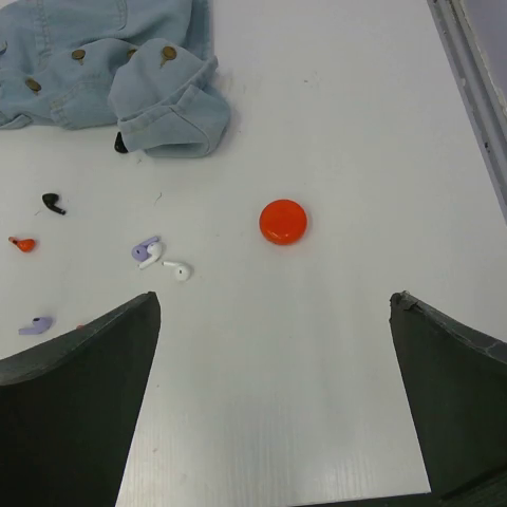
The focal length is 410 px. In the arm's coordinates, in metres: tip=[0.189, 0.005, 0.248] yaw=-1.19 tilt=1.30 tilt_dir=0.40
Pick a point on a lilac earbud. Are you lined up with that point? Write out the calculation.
Lilac earbud: pixel (40, 322)
Spot straight below the gripper: (292, 380)
Offset right in the image ~ -0.244 m
Offset up in the image ~ 0.055 m
Image right, in the arm's axes = (cos(yaw), sin(yaw)) = (cos(-1.19), sin(-1.19)) = (0.372, -0.928)
Image up, in the arm's axes = (-sin(yaw), cos(yaw)) = (0.928, 0.372)
Move = offset right * image right + offset up * image up = -0.244 * (0.372, -0.928) + 0.055 * (0.928, 0.372) = (-0.040, 0.247) m
Target = tip + move = (0.189, 0.005) + (-0.040, 0.247) = (0.149, 0.252) m
Length of the move = sqrt((-0.040)**2 + 0.247**2) = 0.250 m
Lined up (within 0.02 m)? 0.250 >= 0.02, so no
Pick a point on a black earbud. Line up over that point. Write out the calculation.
Black earbud: pixel (50, 200)
Spot straight below the gripper: (292, 380)
Offset right in the image ~ -0.263 m
Offset up in the image ~ 0.193 m
Image right, in the arm's axes = (cos(yaw), sin(yaw)) = (cos(-1.19), sin(-1.19)) = (0.372, -0.928)
Image up, in the arm's axes = (-sin(yaw), cos(yaw)) = (0.928, 0.372)
Move = offset right * image right + offset up * image up = -0.263 * (0.372, -0.928) + 0.193 * (0.928, 0.372) = (0.081, 0.316) m
Target = tip + move = (0.189, 0.005) + (0.081, 0.316) = (0.270, 0.321) m
Length of the move = sqrt(0.081**2 + 0.316**2) = 0.326 m
Lined up already (within 0.02 m)? 0.326 >= 0.02, so no
